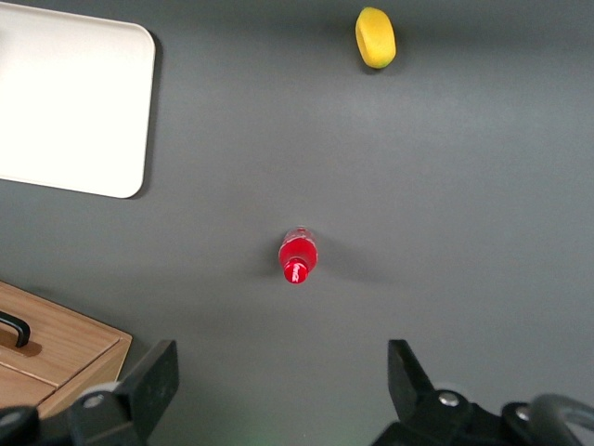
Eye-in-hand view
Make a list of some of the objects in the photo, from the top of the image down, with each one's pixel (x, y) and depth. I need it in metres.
yellow mango: [374, 30], 0.491 m
white tray: [75, 90], 0.557 m
red bottle: [298, 252], 0.439 m
wooden drawer box: [67, 352], 0.509 m

